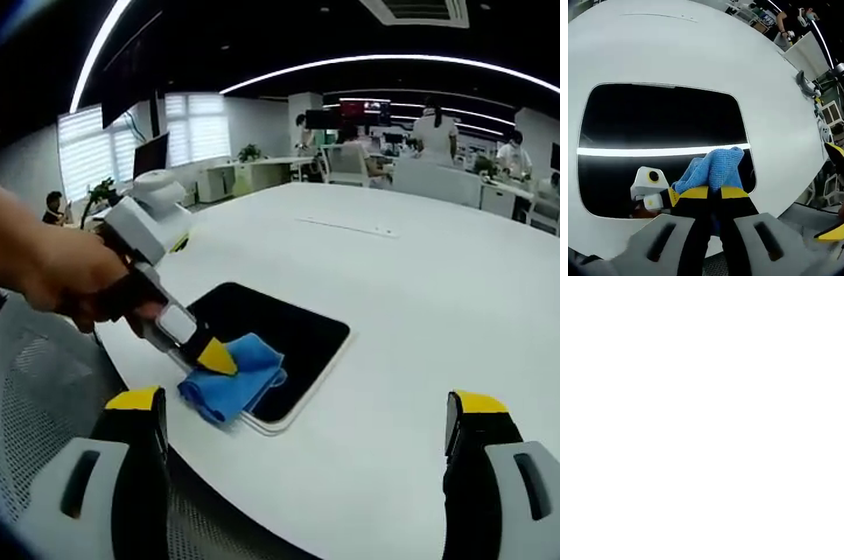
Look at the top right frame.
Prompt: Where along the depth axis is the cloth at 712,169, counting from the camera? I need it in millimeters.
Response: approximately 116 millimeters

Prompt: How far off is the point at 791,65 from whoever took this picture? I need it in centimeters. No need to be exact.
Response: approximately 72 centimeters

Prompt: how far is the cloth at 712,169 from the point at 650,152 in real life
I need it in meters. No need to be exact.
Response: approximately 0.07 meters

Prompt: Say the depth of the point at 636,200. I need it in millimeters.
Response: approximately 101 millimeters

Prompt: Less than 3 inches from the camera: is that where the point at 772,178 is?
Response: nope

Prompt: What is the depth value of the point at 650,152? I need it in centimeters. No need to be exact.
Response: approximately 12 centimeters

